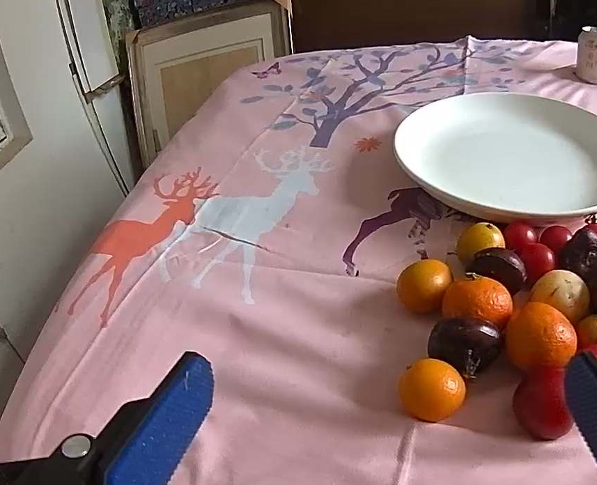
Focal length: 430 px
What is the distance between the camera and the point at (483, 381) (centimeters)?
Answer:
about 23.2 cm
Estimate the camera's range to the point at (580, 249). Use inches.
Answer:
about 10.2 in
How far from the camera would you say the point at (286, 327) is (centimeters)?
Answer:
about 30.7 cm
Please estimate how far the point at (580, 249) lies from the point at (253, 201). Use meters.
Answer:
about 0.314 m
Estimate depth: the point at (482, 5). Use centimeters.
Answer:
about 114.3 cm
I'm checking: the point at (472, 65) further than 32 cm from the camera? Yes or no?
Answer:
yes
